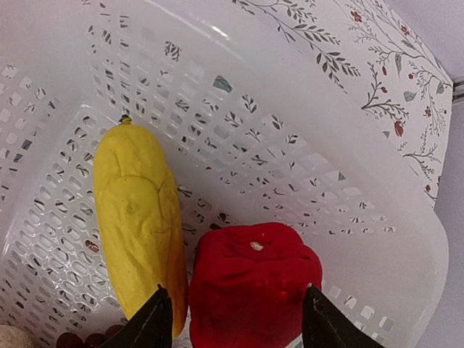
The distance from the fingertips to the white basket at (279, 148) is 6.3 centimeters.
